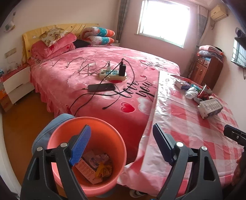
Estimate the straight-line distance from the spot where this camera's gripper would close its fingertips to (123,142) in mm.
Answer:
121

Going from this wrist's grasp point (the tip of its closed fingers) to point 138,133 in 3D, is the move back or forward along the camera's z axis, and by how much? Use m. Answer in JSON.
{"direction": "forward", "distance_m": 0.164}

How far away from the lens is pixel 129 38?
2460mm

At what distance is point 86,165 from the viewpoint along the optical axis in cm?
29.9

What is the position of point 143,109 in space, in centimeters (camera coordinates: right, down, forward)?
(8.5, 3.5, 36.3)

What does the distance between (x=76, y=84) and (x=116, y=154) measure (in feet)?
1.303

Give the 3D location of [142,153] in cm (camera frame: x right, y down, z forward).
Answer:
(3.7, 9.5, 14.8)

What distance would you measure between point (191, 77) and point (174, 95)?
7.461 feet

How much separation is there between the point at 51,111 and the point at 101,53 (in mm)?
896

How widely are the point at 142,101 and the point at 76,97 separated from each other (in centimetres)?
30.6

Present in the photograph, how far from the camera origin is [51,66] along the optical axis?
67.2 centimetres

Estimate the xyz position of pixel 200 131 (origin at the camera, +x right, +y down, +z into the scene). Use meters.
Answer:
(0.222, 0.087, 0.187)

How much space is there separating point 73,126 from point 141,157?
0.218m

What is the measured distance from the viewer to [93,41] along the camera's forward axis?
60.01 inches

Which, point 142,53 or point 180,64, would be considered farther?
point 180,64

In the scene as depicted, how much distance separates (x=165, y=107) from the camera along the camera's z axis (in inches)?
9.86

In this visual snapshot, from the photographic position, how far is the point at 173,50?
6.739 feet

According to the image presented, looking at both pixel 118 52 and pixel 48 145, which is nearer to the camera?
pixel 48 145

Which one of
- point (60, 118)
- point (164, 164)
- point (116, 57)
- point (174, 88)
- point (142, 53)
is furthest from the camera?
point (142, 53)

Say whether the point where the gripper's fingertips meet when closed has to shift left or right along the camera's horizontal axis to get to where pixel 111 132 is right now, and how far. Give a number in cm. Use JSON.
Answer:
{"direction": "left", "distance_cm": 2.8}

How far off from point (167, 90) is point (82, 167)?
45.7 centimetres

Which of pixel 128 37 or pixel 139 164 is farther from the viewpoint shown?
pixel 128 37

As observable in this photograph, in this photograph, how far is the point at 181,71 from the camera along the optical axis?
2.235m

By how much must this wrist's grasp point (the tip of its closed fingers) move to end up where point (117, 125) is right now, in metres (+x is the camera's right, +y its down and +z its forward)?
(-0.014, 0.049, 0.187)

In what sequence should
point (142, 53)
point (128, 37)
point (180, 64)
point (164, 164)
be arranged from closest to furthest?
point (164, 164) → point (142, 53) → point (180, 64) → point (128, 37)

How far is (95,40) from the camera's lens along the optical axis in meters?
1.541

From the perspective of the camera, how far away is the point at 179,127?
0.650 feet
